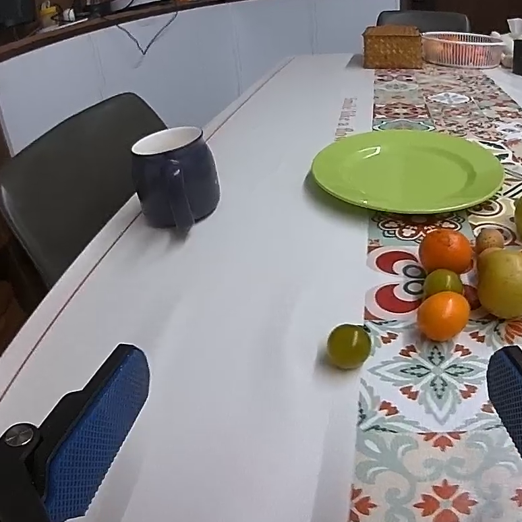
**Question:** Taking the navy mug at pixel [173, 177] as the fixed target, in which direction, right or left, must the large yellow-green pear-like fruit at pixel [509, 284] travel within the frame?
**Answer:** left

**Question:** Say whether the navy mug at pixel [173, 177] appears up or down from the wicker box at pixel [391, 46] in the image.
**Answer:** down

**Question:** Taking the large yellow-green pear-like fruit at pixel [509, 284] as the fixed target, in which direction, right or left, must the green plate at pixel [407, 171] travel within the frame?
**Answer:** right

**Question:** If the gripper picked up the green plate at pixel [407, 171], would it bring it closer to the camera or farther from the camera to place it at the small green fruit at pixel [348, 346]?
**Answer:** closer

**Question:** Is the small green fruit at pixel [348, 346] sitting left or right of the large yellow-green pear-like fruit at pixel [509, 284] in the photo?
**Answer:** left

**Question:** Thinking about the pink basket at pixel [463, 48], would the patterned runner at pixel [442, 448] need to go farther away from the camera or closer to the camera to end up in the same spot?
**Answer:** farther

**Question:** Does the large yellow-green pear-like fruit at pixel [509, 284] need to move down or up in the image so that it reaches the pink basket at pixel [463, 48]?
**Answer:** up

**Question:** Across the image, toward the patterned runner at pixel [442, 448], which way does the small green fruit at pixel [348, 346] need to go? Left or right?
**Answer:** right

